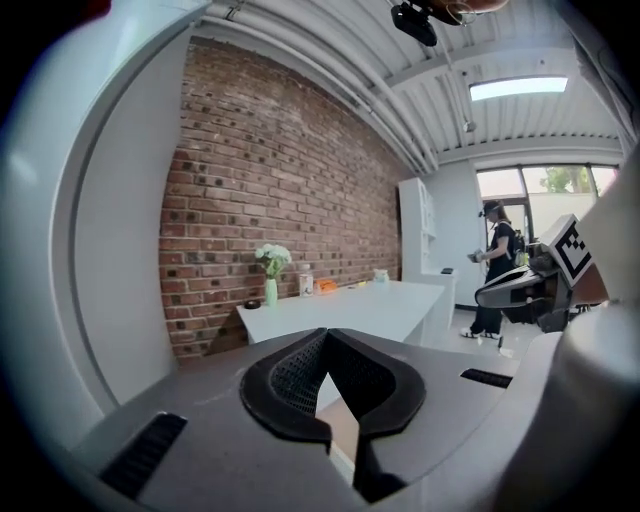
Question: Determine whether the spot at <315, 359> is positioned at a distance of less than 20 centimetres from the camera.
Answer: Yes

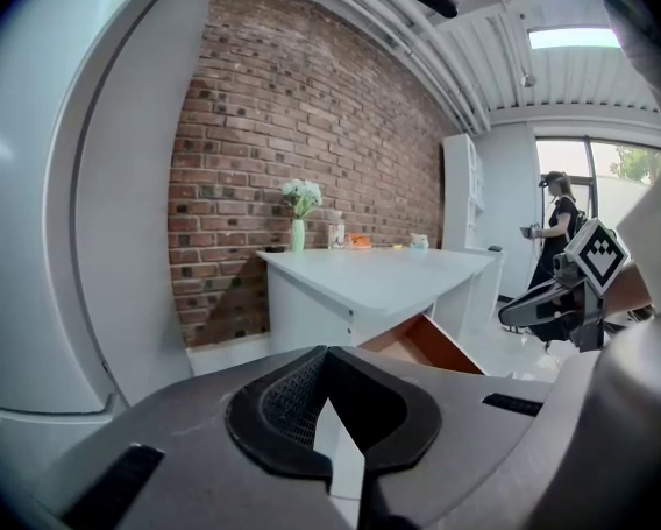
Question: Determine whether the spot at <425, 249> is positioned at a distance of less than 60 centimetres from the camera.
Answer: No

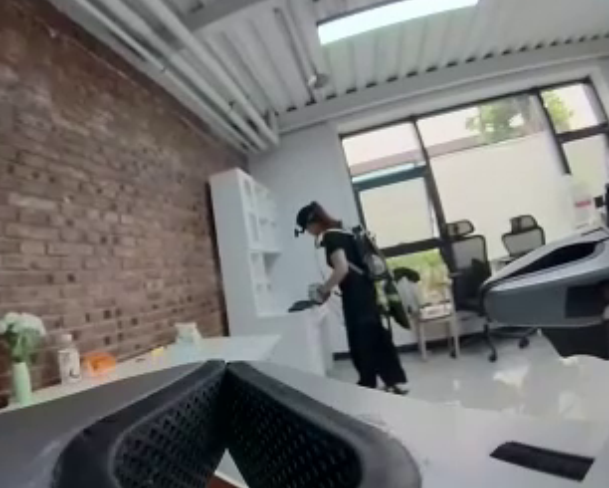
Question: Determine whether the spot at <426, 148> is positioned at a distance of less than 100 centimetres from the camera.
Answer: No

